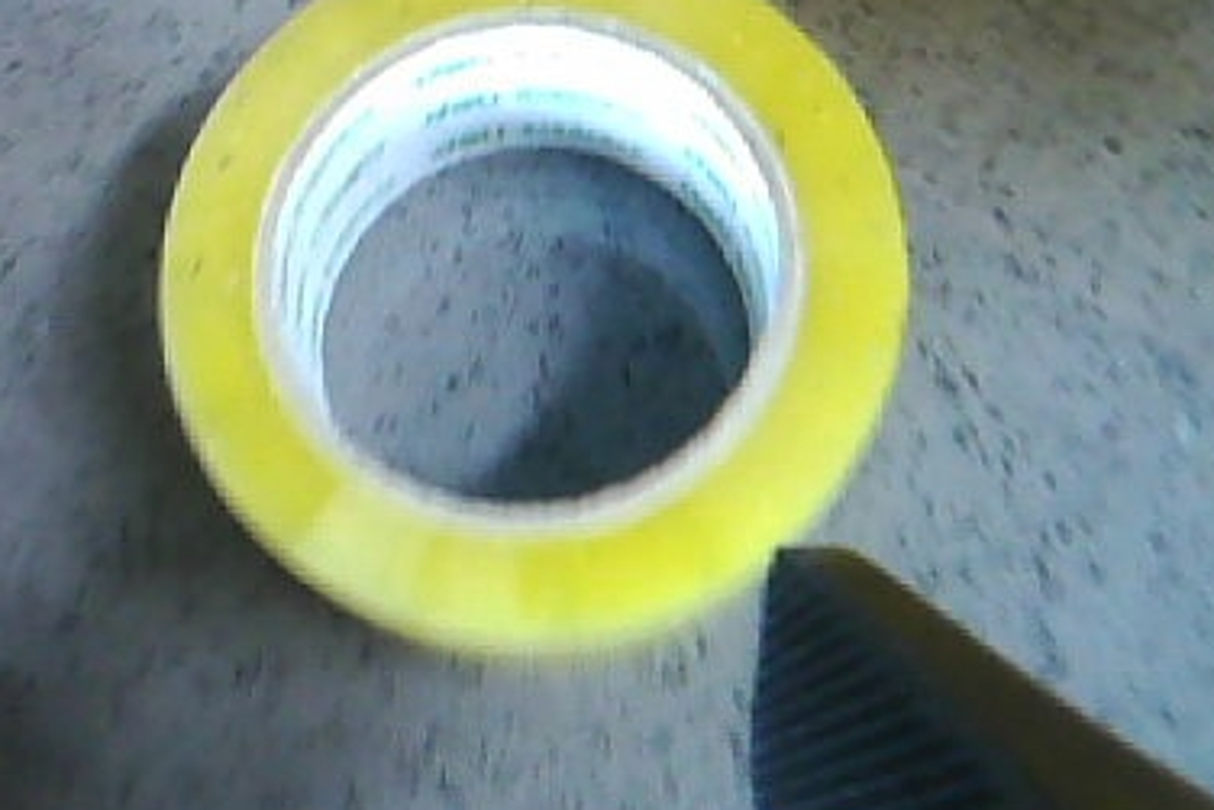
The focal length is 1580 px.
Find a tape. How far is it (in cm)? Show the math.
Location: (537, 37)
Edges: (163, 290), (905, 290)
Size in the image = 905 - 163 = 742 px
Physical size: about 11.3 cm
Distance from the camera = focal length * physical size / size in the image = 1580 * 11.3 / 742 = 24.1 cm
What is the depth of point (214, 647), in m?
0.27
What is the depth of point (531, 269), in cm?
28.9
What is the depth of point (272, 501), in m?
0.23
